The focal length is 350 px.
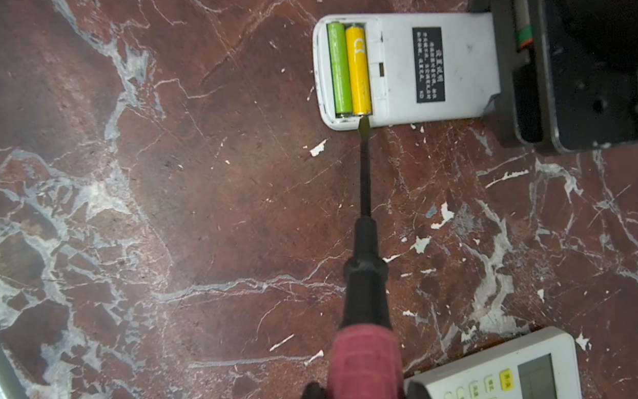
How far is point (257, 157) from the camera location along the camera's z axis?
19.6 centimetres

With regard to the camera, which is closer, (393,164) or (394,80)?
(394,80)

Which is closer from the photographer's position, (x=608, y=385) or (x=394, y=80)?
(x=394, y=80)

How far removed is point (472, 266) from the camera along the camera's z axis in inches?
8.40

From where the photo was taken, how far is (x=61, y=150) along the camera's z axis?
0.188 m

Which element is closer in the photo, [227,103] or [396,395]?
[396,395]

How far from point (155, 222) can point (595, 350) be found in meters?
0.300

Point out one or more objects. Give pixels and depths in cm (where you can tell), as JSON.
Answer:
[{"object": "marble table", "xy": [148, 210], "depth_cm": 19.3}, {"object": "screwdriver", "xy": [364, 274]}, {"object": "remote control", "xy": [413, 71], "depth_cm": 18.2}, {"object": "yellow battery", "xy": [358, 71], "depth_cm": 18.1}]

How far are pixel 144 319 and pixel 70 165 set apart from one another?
0.269 feet

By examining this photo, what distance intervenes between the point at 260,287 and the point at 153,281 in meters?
0.054

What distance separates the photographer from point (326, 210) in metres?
0.202

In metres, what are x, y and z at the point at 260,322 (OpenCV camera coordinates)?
(-0.032, 0.065, 0.202)

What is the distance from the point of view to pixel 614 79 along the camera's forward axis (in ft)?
0.340

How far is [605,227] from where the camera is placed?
221 mm

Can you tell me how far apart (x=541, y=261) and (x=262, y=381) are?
19.2 centimetres

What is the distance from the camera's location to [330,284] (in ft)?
0.673

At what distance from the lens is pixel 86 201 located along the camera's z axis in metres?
0.190

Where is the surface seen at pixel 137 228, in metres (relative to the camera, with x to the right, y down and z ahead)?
(-0.092, 0.014, 0.193)
